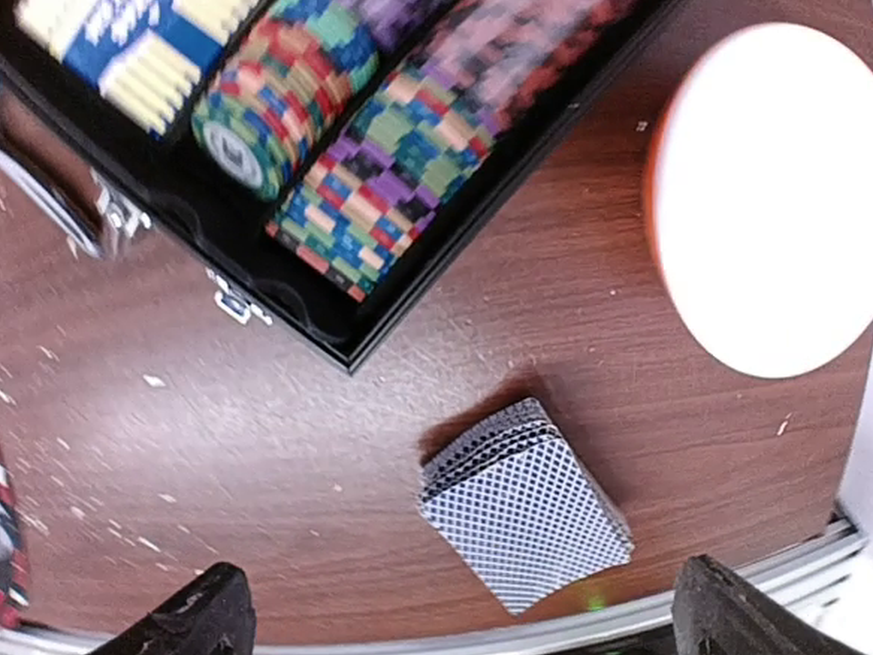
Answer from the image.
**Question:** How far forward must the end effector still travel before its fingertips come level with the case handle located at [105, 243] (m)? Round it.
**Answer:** 0.11

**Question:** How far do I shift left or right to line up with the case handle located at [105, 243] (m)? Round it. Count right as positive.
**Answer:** -0.14

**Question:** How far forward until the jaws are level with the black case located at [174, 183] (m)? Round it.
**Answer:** 0.09

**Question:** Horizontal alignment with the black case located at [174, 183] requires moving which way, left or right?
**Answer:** left

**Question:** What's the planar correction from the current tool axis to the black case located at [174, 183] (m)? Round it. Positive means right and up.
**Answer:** (-0.09, 0.07)

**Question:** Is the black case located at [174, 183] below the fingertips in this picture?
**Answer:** no

